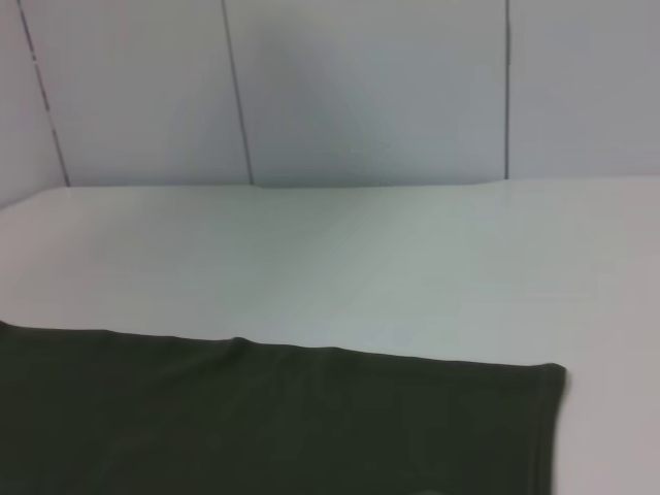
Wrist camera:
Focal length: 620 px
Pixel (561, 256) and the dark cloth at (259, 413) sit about 356 mm from each other.
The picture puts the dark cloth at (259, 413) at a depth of 440 mm.
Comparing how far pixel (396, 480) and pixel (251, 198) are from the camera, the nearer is pixel (396, 480).
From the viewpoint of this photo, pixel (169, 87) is 981 mm away.
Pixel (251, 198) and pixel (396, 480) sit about 632 mm from each other.
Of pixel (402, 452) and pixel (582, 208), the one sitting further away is pixel (582, 208).
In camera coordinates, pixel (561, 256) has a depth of 631 mm.
